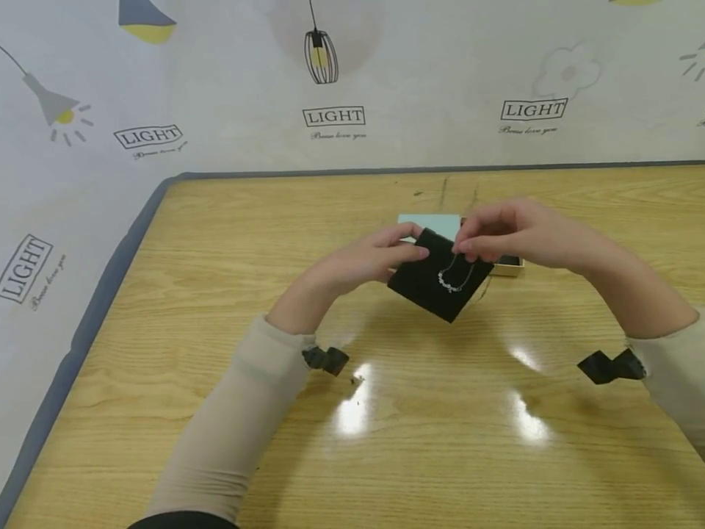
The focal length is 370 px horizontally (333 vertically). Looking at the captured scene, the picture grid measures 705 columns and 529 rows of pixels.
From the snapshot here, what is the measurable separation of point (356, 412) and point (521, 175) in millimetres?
481

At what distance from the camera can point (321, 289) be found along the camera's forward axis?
34.5 centimetres

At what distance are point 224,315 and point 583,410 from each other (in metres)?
0.467

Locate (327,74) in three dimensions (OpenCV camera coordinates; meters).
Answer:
(-0.034, -0.285, 0.504)

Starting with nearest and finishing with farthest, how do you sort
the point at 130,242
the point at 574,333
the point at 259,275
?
the point at 574,333
the point at 259,275
the point at 130,242

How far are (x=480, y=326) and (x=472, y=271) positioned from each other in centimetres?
13.1

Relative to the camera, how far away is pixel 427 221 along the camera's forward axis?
0.515m

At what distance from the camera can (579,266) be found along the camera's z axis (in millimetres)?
284

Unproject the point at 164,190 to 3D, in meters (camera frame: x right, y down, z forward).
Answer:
(-0.330, -0.144, 0.679)

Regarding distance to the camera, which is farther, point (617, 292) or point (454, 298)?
point (454, 298)

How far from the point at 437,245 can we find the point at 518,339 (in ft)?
0.621

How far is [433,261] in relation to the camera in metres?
0.382

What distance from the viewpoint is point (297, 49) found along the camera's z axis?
0.480m

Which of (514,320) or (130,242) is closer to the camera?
(514,320)

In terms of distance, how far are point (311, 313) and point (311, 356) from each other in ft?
0.152

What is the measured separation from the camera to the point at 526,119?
530mm

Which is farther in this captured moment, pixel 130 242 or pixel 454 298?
pixel 130 242

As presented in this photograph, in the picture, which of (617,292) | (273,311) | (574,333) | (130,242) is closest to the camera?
(617,292)

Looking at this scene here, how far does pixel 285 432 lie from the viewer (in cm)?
43.3

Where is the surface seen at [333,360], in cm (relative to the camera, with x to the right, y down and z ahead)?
(-1.9, 11.3, 39.0)

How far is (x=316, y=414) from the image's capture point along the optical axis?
436 mm

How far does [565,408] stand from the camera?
1.307 feet

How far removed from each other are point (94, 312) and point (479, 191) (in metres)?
0.607
